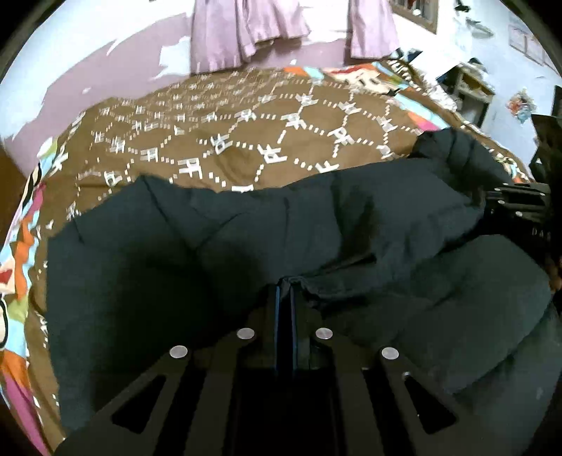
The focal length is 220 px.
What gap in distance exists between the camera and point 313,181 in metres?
0.145

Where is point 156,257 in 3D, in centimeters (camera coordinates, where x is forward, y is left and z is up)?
(10.6, 7.0, -1.2)

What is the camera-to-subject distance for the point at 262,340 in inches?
2.81

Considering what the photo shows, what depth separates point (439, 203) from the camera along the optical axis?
119 millimetres

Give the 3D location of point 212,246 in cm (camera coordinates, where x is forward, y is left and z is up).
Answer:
(11.6, 3.9, -0.5)

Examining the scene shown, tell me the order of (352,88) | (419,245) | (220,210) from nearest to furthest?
(419,245) < (220,210) < (352,88)

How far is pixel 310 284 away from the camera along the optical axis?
0.341 feet

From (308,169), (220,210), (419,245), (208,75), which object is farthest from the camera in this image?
(208,75)

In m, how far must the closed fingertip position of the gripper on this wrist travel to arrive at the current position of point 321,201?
0.062

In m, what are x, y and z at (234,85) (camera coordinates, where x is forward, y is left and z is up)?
(0.502, 0.138, 0.437)

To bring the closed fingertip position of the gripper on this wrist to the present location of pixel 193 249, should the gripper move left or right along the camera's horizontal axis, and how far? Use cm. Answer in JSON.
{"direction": "left", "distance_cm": 5.1}

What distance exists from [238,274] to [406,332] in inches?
3.59

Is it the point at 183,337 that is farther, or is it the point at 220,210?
the point at 220,210

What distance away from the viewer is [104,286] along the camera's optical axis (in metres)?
0.086

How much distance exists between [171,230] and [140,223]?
2.2cm

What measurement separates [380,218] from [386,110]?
0.964ft

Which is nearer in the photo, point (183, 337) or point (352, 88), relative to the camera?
point (183, 337)

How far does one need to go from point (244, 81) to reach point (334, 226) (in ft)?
2.046

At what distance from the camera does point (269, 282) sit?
11.3 centimetres

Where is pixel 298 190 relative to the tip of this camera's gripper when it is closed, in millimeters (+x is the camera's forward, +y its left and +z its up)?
(6, -10, 64)

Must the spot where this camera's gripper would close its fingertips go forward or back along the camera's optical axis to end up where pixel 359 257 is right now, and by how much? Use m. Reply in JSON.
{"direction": "back", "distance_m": 0.021}

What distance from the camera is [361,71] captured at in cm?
68.0

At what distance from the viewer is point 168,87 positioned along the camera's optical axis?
20.76 inches

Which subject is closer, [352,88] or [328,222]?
[328,222]

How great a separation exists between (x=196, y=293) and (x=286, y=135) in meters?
0.221

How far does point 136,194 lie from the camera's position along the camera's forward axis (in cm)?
12.0

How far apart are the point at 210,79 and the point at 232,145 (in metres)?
0.535
